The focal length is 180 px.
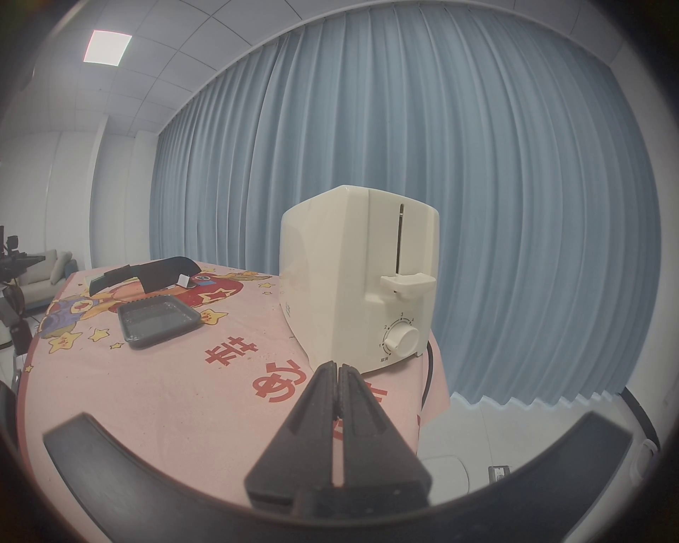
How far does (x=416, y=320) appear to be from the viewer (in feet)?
0.524

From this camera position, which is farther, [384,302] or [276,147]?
[276,147]

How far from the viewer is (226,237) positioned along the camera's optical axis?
130.8 cm

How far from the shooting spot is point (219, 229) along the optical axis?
1.358m

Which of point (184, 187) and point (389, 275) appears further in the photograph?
point (184, 187)

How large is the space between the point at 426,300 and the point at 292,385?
5.54 inches

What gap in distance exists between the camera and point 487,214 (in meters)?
0.651

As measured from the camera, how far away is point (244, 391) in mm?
117

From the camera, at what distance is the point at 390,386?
137 mm

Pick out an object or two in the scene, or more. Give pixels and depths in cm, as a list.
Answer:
- lever (406, 284): 12.4 cm

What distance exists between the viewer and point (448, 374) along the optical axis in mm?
863

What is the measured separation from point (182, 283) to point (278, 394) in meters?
0.389

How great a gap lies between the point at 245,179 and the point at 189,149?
138.5 cm

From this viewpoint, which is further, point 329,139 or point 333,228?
point 329,139

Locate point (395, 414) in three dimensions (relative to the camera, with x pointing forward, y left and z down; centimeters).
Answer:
(10.8, -4.0, 10.2)

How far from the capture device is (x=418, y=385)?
14.3 cm

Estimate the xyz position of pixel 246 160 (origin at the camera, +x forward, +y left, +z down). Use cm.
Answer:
(110.8, 66.3, -79.7)

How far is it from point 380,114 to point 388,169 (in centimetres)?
33.6
